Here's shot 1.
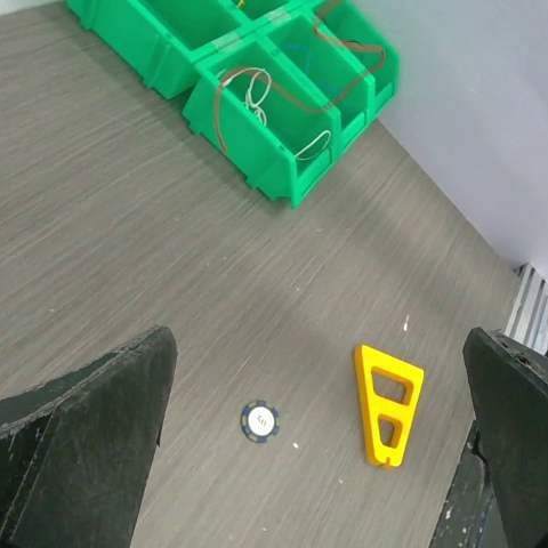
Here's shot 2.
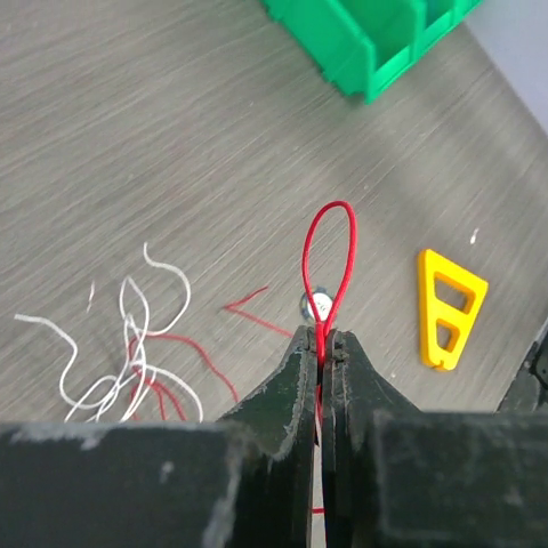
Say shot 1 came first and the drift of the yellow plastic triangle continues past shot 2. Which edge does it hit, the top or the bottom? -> the top
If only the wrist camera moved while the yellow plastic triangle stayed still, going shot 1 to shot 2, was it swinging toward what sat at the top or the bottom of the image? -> the bottom
